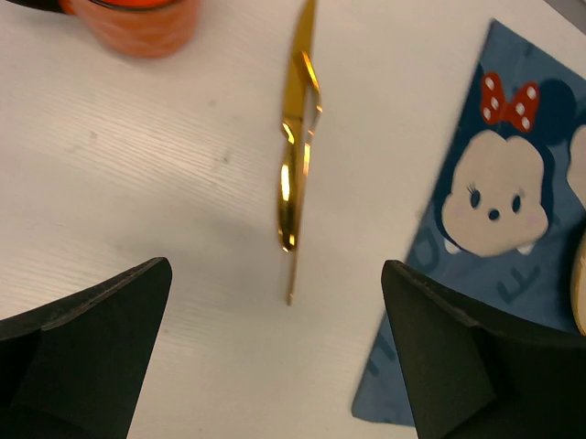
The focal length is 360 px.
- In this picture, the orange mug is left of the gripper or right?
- left
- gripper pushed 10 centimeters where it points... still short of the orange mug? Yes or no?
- yes
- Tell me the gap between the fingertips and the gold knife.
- roughly 19.7 centimeters
